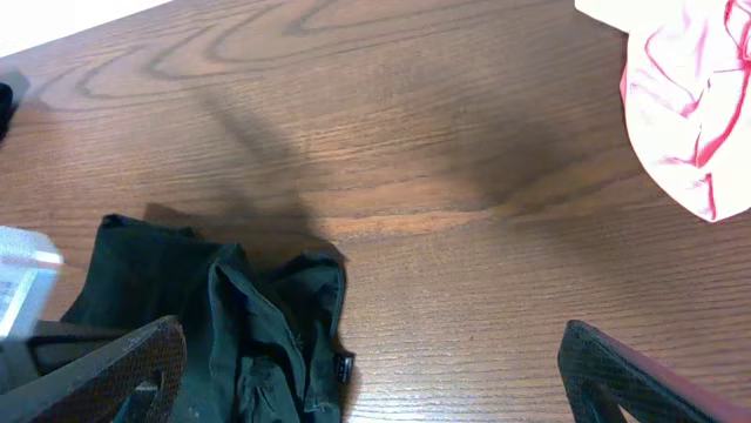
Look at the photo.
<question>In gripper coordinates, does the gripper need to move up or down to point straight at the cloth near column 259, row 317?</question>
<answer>To aim directly at the cloth near column 259, row 317, the end effector must shift, in its own frame, down.</answer>
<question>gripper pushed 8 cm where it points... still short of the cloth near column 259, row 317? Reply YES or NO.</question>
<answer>YES</answer>
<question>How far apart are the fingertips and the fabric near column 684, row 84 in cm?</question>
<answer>The Euclidean distance from the gripper fingertips to the fabric near column 684, row 84 is 31.2 cm.</answer>
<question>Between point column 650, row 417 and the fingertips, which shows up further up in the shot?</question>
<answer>In the shot, the fingertips appear further up.</answer>
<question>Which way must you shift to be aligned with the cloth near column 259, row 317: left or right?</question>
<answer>To center on the cloth near column 259, row 317, the arm must translate left.</answer>
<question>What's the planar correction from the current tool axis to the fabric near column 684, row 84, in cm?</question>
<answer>The alignment correction needed for the fabric near column 684, row 84 in the end effector's frame is 22.3 cm to the right and 4.1 cm up.</answer>
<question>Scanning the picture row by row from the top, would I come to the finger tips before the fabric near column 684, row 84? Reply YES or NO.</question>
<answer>NO.</answer>
